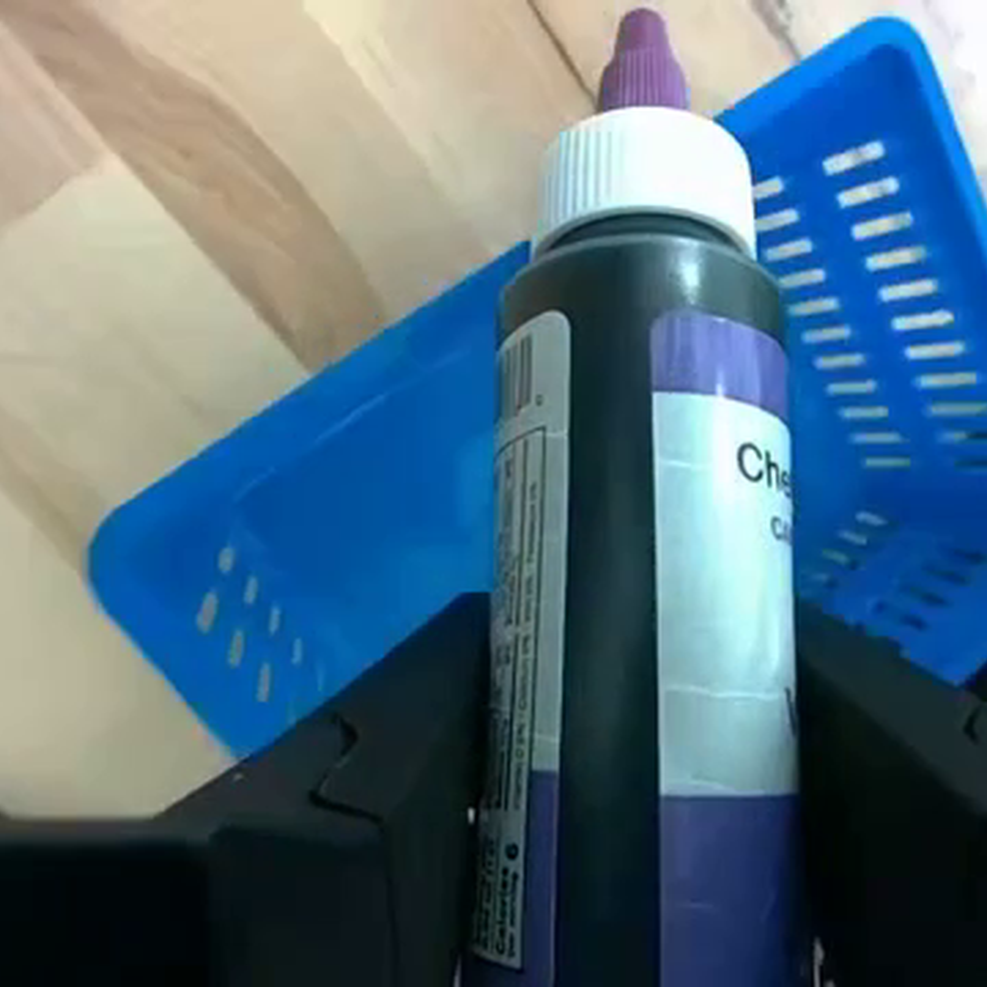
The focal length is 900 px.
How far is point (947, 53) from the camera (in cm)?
21.5
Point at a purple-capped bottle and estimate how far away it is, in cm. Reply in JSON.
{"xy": [642, 549], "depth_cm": 8.0}
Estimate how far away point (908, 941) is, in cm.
6.9
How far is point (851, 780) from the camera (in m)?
0.076
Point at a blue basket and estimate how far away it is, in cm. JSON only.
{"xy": [889, 440], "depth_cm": 18.8}
